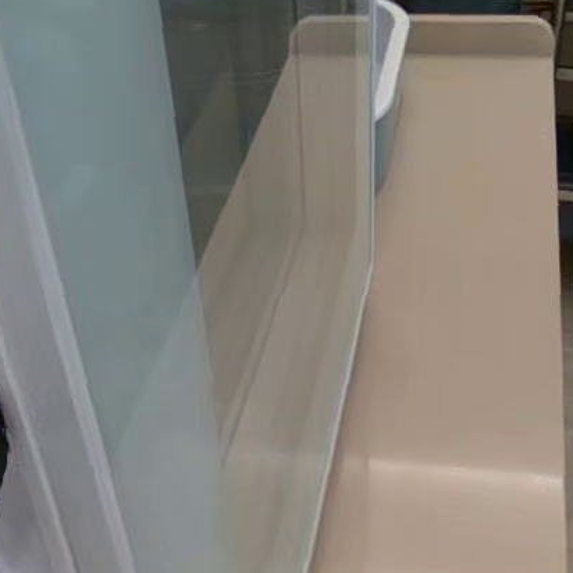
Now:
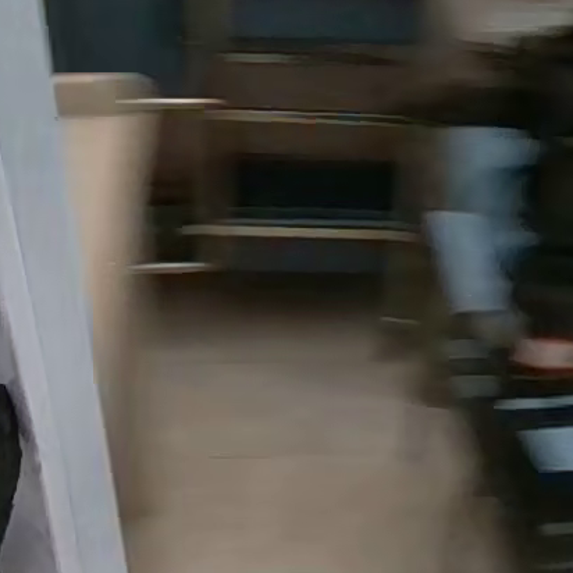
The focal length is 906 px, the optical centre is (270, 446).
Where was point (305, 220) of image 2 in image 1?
out of view
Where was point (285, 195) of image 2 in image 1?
out of view
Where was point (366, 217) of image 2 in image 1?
out of view
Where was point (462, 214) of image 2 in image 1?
out of view
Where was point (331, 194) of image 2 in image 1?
out of view
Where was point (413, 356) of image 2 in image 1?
out of view
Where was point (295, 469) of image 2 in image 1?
out of view
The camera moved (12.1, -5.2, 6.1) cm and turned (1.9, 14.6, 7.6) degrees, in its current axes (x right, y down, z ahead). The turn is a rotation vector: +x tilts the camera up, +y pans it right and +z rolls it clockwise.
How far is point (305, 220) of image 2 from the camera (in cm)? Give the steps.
Match in image 1: out of view, so can't triangulate
Depth by eye ~ 248.1 cm
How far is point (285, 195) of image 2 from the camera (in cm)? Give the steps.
Match in image 1: out of view, so can't triangulate
Depth by eye ~ 251.1 cm
